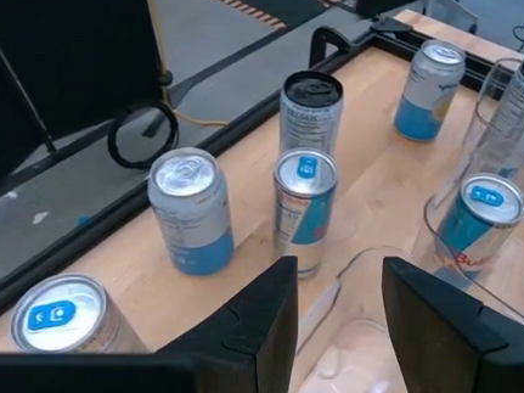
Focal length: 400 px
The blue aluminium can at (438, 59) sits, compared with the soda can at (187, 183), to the right in the photo.
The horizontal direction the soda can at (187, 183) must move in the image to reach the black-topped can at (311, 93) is right.
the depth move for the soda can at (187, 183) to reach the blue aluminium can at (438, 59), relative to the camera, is farther
